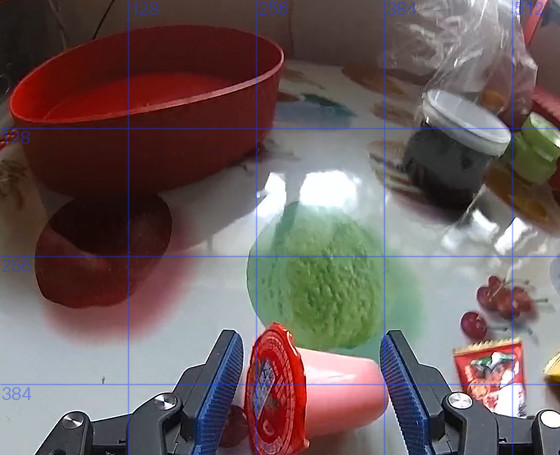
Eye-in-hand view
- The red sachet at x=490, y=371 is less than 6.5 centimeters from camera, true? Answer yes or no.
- no
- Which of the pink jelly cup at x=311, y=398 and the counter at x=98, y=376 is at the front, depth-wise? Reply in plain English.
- It's the pink jelly cup.
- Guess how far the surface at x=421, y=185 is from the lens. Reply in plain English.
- Around 22.0 centimeters.
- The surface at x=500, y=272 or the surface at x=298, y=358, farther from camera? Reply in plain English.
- I'd go with the surface at x=500, y=272.
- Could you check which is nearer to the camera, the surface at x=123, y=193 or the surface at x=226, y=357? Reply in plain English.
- The surface at x=226, y=357 is closer to the camera.
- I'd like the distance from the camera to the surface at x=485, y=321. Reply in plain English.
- Its depth is about 14.7 centimeters.
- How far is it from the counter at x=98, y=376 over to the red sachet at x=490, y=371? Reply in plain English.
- Just about 17.5 centimeters.
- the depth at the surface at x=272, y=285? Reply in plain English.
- 15.0 centimeters.
